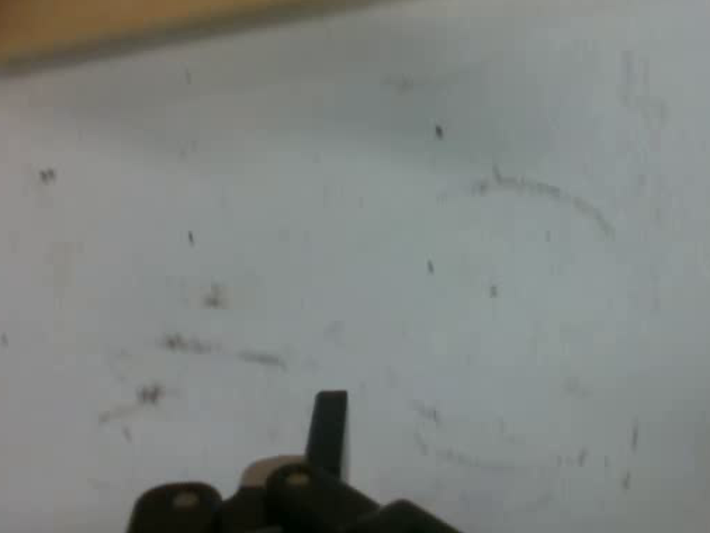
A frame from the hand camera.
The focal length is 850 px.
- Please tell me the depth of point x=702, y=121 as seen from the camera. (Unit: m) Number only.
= 0.298
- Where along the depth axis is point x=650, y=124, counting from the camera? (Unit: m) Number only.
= 0.299
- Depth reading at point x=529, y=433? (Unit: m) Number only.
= 0.319
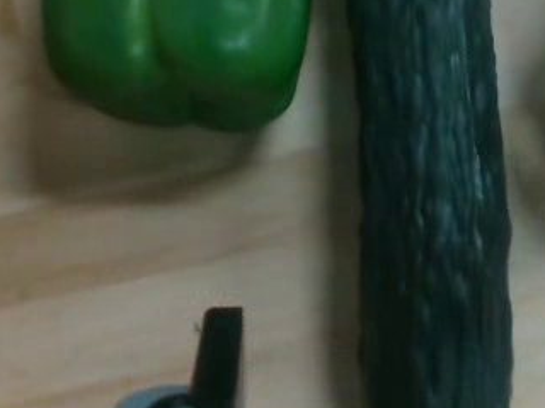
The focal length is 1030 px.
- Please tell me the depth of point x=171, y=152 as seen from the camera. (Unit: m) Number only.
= 0.269
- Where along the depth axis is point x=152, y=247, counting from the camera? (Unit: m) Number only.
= 0.264
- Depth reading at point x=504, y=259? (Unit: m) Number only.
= 0.230
